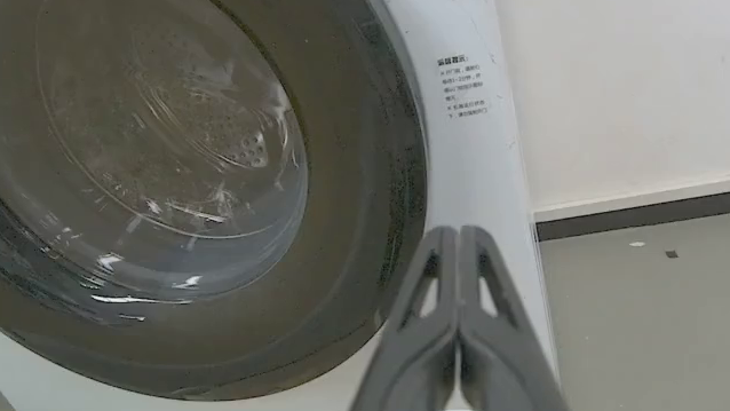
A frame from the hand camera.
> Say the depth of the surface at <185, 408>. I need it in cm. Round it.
63 cm.
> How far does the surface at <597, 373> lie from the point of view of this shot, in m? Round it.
Approximately 0.72 m.
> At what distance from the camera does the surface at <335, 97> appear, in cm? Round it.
Looks like 40 cm.
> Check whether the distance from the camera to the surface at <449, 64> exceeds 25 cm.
Yes
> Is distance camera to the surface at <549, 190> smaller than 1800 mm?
Yes
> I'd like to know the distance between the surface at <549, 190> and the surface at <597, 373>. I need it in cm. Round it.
Just about 36 cm.
